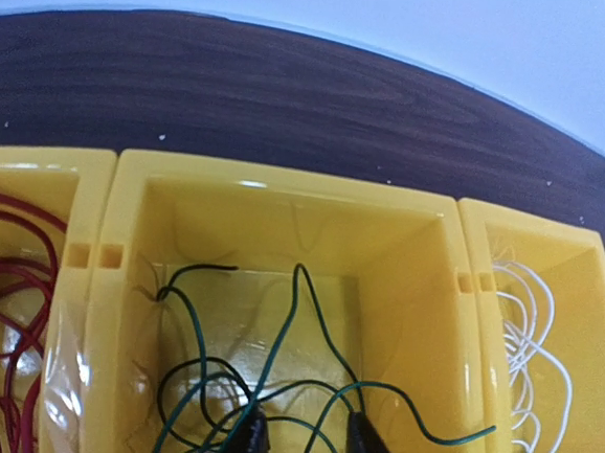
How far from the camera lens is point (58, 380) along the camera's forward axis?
6.7cm

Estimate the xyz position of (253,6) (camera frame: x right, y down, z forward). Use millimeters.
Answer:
(-43, -197, 272)

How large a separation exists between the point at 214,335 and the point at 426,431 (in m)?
0.099

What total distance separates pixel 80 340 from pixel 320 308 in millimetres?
119

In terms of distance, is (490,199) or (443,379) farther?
(490,199)

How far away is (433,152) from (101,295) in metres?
0.239

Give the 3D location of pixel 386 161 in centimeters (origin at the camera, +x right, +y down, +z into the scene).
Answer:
(5.7, -4.4, 23.0)

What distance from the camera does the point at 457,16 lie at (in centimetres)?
27.1

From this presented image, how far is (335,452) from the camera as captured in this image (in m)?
0.142

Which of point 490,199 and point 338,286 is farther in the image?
point 490,199

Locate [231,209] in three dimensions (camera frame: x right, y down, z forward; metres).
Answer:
(-0.023, -0.006, 0.115)

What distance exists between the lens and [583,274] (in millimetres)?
158

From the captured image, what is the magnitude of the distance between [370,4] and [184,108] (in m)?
0.196

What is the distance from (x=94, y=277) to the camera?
0.263 ft

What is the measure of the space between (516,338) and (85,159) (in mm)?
244

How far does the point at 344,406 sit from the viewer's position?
154 millimetres

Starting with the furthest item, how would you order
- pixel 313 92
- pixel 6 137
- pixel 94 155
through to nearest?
1. pixel 313 92
2. pixel 6 137
3. pixel 94 155

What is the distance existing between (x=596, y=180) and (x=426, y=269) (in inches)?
15.71

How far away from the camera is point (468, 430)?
9.0 cm

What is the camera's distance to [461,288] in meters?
0.114

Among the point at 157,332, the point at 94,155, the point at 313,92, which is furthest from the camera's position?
the point at 313,92

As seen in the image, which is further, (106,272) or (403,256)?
(403,256)

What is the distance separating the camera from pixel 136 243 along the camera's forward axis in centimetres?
9.2
